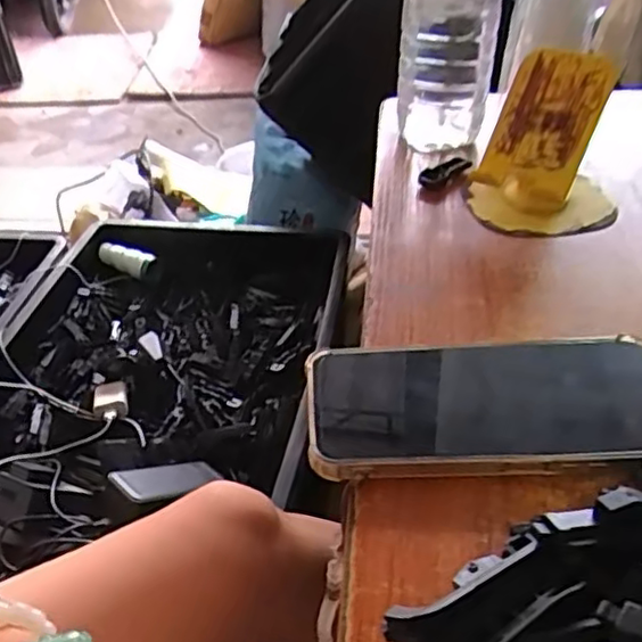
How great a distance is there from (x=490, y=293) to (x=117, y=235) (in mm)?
792

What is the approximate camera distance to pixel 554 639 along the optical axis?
248 millimetres

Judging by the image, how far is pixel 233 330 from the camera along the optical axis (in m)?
0.967

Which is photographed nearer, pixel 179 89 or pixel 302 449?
pixel 302 449

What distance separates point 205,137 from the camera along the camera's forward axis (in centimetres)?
211.6

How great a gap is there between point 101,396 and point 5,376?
0.407 feet

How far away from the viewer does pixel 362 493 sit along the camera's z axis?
318mm

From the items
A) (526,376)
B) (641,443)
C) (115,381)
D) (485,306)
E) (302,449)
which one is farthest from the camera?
(115,381)

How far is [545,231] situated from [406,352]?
0.563ft

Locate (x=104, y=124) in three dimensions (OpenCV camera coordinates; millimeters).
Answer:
(-707, -638, 2271)

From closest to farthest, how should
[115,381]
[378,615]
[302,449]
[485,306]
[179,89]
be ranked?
[378,615] → [485,306] → [302,449] → [115,381] → [179,89]

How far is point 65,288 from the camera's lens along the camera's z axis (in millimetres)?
998

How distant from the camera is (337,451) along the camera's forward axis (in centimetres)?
32.2

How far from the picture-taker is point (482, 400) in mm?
351

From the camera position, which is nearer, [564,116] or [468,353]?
[468,353]

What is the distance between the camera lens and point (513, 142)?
491mm

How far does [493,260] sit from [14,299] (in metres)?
0.779

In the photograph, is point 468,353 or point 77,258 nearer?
point 468,353

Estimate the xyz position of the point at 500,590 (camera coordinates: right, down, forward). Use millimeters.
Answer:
(63, 97, 261)

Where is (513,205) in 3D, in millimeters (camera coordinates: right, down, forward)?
(129, -77, 513)

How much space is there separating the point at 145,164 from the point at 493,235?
3.385 feet

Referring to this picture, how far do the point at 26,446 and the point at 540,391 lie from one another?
2.103 feet

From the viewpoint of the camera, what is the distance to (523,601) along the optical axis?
10.21 inches
